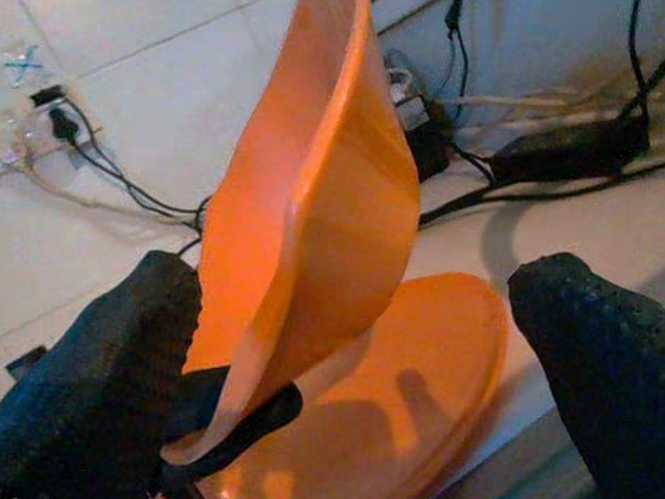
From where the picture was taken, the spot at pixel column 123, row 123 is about 71.8 centimeters away.
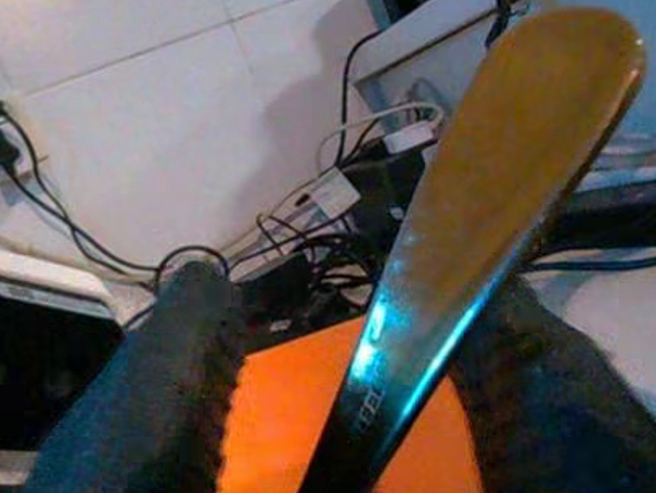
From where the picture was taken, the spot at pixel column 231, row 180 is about 83.5 centimeters away.
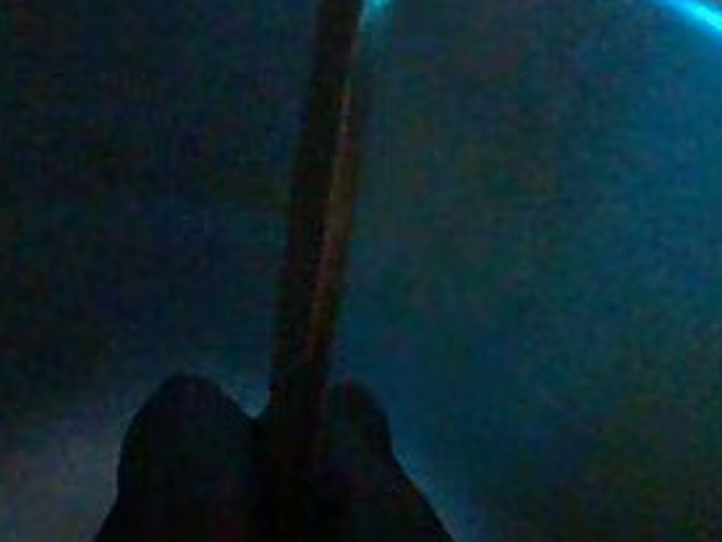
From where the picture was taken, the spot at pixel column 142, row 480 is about 7.5 centimeters away.
